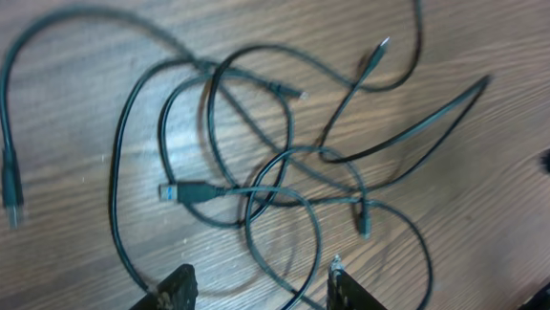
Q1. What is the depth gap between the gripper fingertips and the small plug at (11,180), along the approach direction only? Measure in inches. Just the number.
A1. 4.1

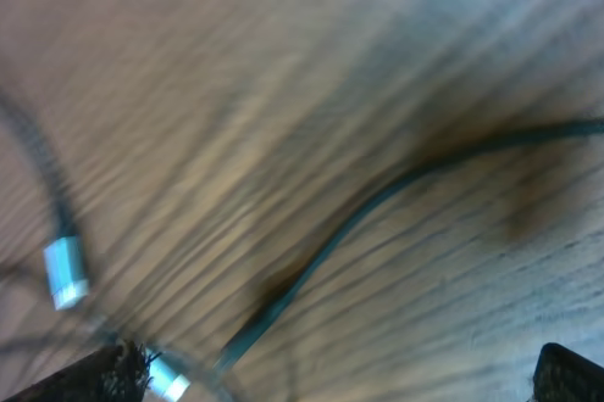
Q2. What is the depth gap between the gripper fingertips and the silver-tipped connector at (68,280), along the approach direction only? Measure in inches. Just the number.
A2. 3.2

